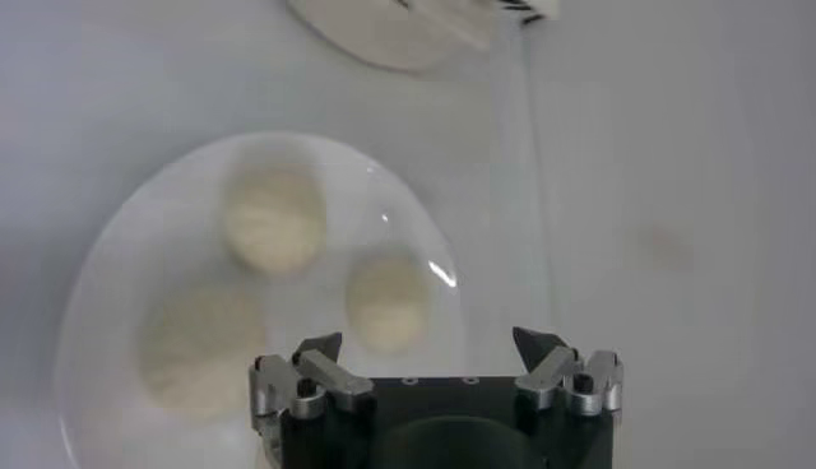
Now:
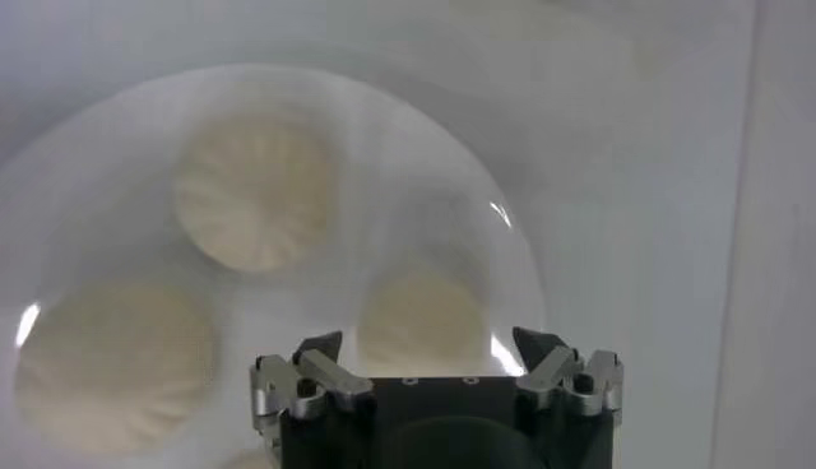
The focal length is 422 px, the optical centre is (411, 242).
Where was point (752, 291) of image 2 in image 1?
[561, 249]
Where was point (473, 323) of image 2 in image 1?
[417, 289]
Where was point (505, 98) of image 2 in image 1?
[408, 143]
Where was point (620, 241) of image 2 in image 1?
[486, 227]
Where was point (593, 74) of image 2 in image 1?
[453, 125]
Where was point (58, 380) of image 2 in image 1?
[160, 370]
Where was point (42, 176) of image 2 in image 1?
[139, 219]
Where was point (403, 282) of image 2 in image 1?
[371, 268]
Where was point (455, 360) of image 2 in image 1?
[411, 315]
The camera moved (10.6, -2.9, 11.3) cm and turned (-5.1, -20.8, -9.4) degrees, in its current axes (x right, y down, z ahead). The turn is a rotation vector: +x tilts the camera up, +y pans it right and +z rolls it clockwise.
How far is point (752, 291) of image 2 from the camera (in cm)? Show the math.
Match in image 1: (561, 249)
Lens distortion: small
With the camera's turn undone = (561, 249) rotated by (5.1, 20.8, 9.4) degrees = (768, 253)
Parallax in y = 253 - 291 = -38 px
Pixels from centre = 253 - 242 = 11 px
Depth = (focal length * move down - pixels from centre * move ahead) / parallax = (422 * (-2.9) - 11 * 11.3) / (-38) = (-1223.8 - 124.3) / (-38) = -1348.1 / (-38) = 35.5 cm
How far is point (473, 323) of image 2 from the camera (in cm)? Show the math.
Match in image 1: (417, 289)
Lens distortion: small
With the camera's turn undone = (417, 289) rotated by (5.1, 20.8, 9.4) degrees = (572, 267)
Parallax in x = 572 - 473 = 99 px
Pixels from centre = 572 - 411 = 161 px
Depth = (focal length * move right - pixels from centre * move ahead) / parallax = (422 * 10.6 - 161 * 11.3) / 99 = (4473.2 - 1819.3) / 99 = 2653.9 / 99 = 26.8 cm
